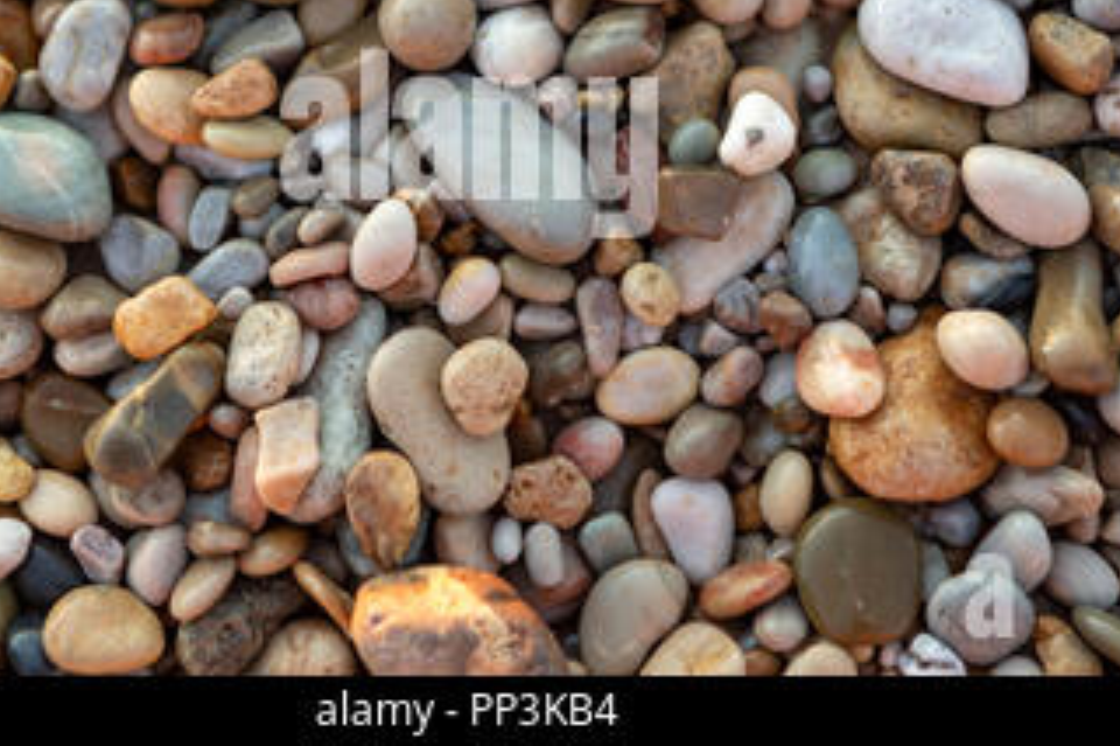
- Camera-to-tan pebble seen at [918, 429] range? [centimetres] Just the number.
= 48.9
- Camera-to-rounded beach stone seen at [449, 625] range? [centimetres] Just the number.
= 46.7
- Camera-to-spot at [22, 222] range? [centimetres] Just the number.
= 49.6
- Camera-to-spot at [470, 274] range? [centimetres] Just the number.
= 49.7
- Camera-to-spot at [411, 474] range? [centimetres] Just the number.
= 48.7
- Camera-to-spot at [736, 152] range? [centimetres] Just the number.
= 49.5
